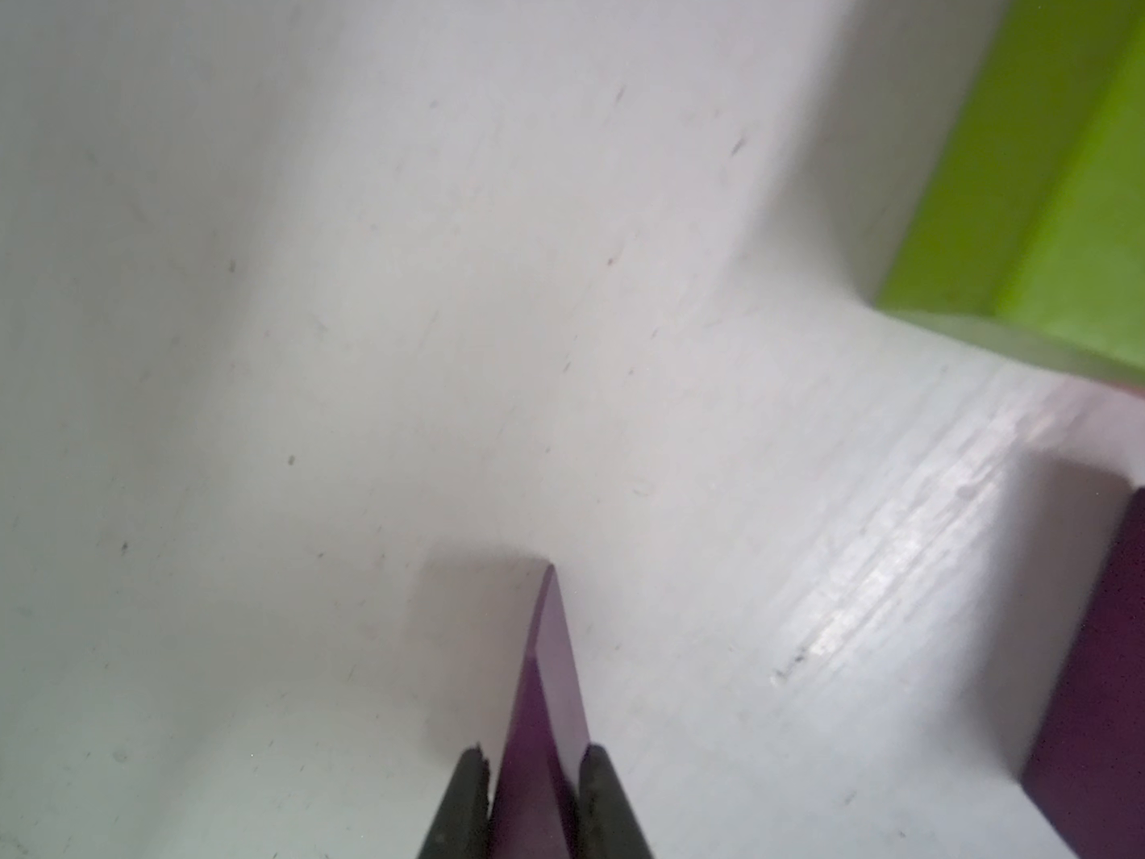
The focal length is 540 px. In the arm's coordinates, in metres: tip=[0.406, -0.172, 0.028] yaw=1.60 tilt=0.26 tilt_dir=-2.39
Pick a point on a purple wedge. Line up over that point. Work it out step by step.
Purple wedge: pixel (548, 729)
Spot straight below the gripper: (538, 773)
Error right in the picture ≈ 0.002 m
Error up in the picture ≈ 0.015 m
Picture right, in the arm's axes = (cos(yaw), sin(yaw)) = (cos(1.60), sin(1.60)) = (-0.029, 1.000)
Picture up, in the arm's axes = (-sin(yaw), cos(yaw)) = (-1.000, -0.029)
Move = error right × picture right + error up × picture up = 0.002 × (-0.029, 1.000) + 0.015 × (-1.000, -0.029) = (-0.015, 0.002) m
New position = tip + move = (0.406, -0.172) + (-0.015, 0.002) = (0.391, -0.170) m
Distance to move = √((-0.015)² + 0.002²) = 0.015 m
Lined up to begin with (within 0.02 m)? 0.015 < 0.02, so yes
